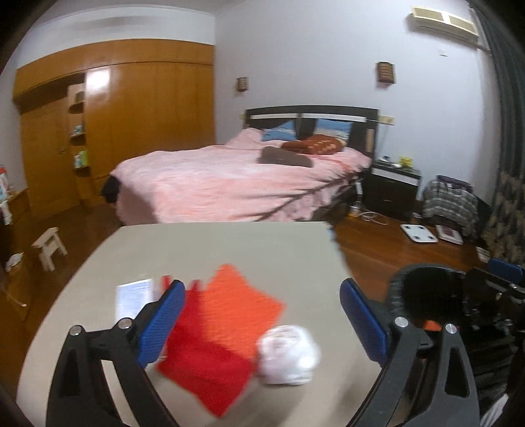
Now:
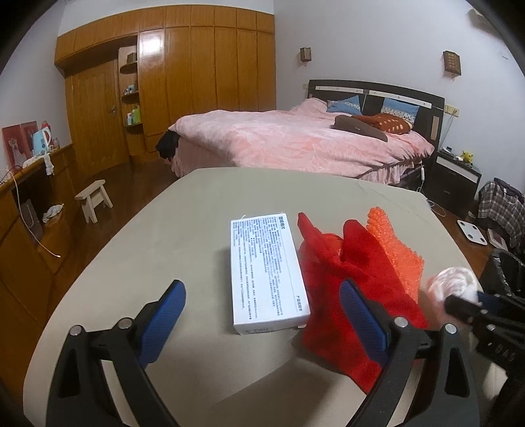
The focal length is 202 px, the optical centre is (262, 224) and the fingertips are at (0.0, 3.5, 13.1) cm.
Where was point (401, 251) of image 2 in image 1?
[244, 303]
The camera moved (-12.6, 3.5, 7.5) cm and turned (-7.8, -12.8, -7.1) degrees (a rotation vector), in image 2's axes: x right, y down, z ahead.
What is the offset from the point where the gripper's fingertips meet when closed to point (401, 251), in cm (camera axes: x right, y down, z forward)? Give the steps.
In image 1: (244, 303)
Lens distortion: too large to triangulate
Depth: about 17.7 cm
Right of the camera: about 14.8 cm
Down from the camera: about 3.0 cm
From the fingertips = (right, down, depth) - fingertips = (14.8, 3.0, 17.7) - (0.0, 3.5, 13.1) = (14.8, -0.5, 4.6) cm
Between the fingers? no
